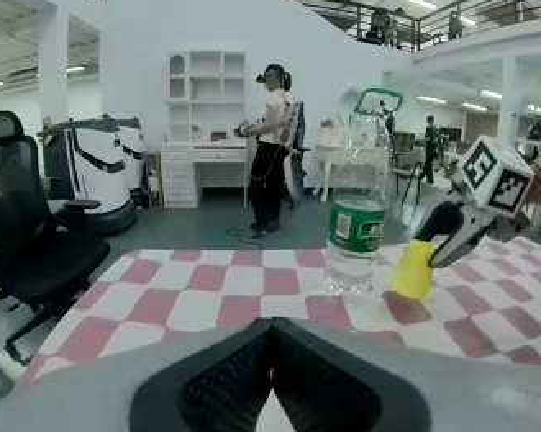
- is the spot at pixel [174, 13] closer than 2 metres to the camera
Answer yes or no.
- No
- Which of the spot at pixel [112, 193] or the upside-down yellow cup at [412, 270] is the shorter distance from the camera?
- The upside-down yellow cup at [412, 270]
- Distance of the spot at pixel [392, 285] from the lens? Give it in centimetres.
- 39.2 centimetres
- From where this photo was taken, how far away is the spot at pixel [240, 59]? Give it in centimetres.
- 271.4 centimetres
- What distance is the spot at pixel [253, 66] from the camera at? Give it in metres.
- 2.822 metres
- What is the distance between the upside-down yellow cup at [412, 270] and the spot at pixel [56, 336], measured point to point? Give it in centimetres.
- 55.1 centimetres
